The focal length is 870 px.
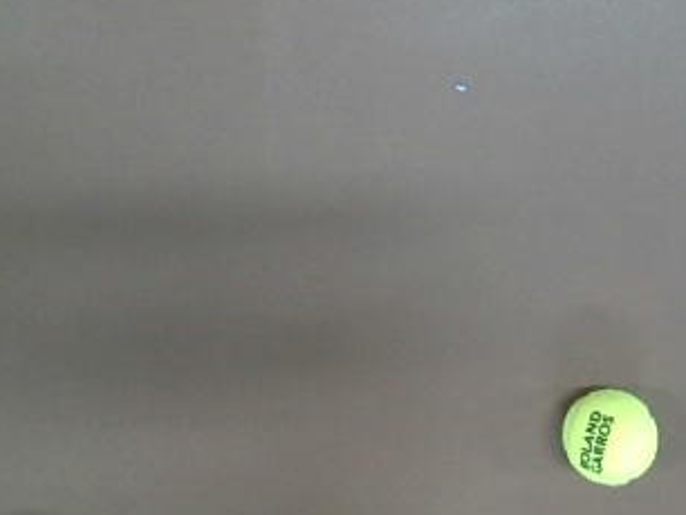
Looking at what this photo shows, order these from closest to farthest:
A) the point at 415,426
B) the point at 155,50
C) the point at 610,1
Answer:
the point at 610,1
the point at 155,50
the point at 415,426

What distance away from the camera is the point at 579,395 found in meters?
0.654

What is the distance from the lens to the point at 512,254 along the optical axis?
636mm

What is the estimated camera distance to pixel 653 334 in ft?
2.091

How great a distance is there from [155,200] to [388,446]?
0.848 feet

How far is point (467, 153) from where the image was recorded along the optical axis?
2.047 ft

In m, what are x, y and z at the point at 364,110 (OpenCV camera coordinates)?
(0.016, -0.106, 0.625)

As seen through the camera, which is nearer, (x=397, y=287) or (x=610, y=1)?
(x=610, y=1)

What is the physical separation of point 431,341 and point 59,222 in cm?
29.2

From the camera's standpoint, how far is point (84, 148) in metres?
0.655

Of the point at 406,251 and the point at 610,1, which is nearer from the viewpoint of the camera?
the point at 610,1

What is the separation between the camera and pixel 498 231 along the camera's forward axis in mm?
634

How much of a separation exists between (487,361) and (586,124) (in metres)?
0.193

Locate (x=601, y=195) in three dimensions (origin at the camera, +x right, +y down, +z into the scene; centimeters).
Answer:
(19.0, -4.5, 61.9)

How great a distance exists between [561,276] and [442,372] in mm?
117

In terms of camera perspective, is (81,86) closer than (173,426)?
Yes

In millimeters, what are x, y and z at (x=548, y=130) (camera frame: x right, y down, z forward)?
(148, -92, 614)

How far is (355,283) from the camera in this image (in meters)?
0.654

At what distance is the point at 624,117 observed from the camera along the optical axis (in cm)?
60.6

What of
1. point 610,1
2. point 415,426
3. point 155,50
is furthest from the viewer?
point 415,426

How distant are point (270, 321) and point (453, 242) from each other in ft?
0.497

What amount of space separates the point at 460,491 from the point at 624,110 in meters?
0.319

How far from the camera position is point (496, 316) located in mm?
648
